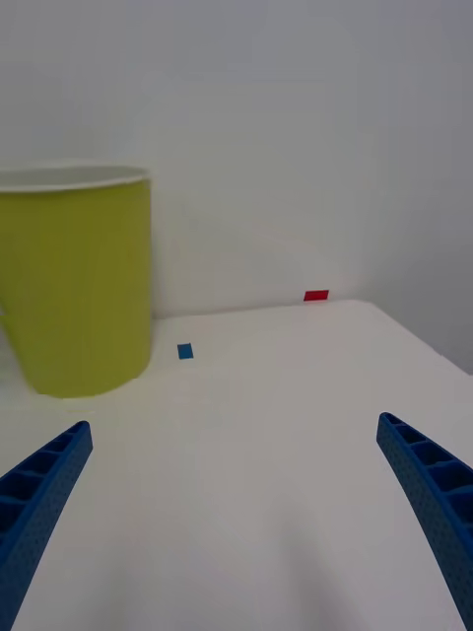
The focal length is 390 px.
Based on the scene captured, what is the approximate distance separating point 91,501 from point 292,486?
6.56 inches

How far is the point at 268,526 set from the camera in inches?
11.55

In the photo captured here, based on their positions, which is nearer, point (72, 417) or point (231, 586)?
point (231, 586)

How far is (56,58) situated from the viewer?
1.371ft

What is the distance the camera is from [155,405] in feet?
1.38

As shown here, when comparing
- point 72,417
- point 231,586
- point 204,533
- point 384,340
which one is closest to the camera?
point 231,586

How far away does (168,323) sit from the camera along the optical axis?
590 mm

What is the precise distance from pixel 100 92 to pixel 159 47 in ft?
0.28

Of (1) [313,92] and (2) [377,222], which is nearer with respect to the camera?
(1) [313,92]

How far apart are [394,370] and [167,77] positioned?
44.7 centimetres

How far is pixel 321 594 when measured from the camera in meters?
0.25

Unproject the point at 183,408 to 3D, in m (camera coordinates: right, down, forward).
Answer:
(-0.055, 0.099, 0.416)

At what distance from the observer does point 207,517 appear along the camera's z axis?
0.30 meters

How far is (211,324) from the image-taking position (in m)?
0.59

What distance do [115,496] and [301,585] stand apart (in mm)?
158

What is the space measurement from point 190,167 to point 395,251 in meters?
0.36

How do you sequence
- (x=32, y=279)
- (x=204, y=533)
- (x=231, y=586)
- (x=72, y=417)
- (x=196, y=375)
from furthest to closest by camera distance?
(x=196, y=375) > (x=72, y=417) > (x=32, y=279) > (x=204, y=533) > (x=231, y=586)

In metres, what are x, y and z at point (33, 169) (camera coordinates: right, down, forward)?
(-0.232, -0.170, 0.442)

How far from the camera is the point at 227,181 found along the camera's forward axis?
0.52 meters

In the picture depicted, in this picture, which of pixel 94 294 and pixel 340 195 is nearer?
pixel 94 294

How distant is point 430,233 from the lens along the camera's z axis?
25.08 inches

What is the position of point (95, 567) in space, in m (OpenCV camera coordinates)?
(-0.097, 0.175, 0.266)

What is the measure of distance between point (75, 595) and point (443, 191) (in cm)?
67.5
